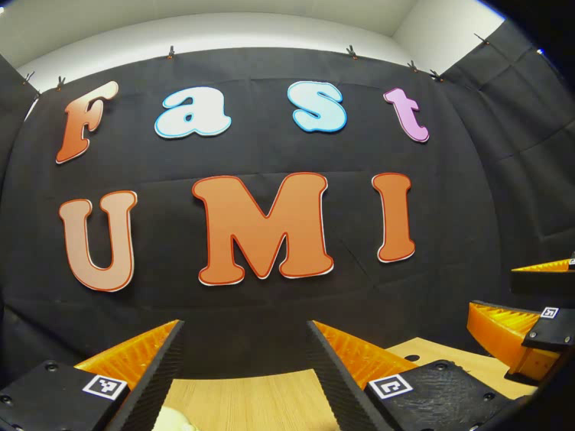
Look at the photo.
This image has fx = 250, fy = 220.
camera range to the spot at pixel [283, 264]	69.9 cm
depth to the spot at pixel [151, 65]	68.8 cm
closer to viewer the spot at pixel [235, 45] vs the spot at pixel [167, 107]	the spot at pixel [167, 107]
depth at the spot at pixel [166, 105]	68.2 cm
depth of the spot at pixel [395, 320]	78.1 cm
estimated 3D distance, the spot at pixel [166, 105] to the spot at pixel [235, 45]	49.1 cm
